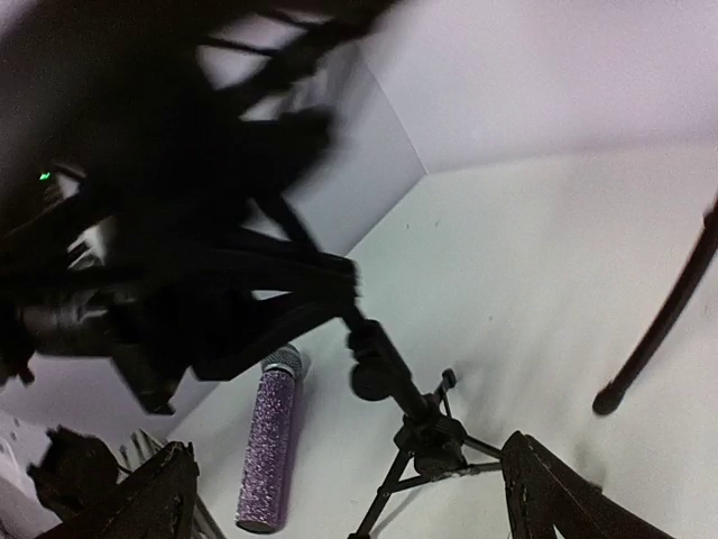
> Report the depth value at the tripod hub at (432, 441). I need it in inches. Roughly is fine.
8 in.
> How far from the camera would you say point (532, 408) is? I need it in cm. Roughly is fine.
26 cm.
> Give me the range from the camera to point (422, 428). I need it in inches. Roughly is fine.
8 in.
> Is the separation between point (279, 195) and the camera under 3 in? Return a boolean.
False
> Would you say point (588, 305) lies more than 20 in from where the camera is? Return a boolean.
False
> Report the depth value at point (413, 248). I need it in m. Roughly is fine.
0.57 m.
